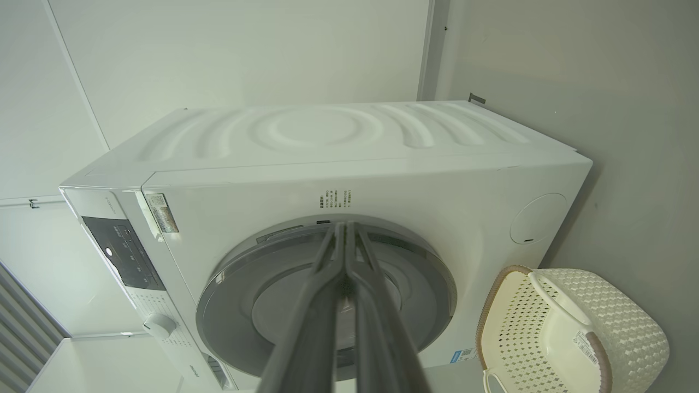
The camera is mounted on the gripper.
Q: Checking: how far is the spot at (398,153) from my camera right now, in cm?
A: 43.1 cm.
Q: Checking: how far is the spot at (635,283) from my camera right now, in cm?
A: 39.2 cm.
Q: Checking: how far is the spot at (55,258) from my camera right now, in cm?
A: 107.3 cm.
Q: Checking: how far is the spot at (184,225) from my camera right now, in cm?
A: 37.6 cm.
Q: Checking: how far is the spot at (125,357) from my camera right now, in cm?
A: 123.7 cm.
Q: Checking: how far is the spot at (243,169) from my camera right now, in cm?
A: 36.8 cm.
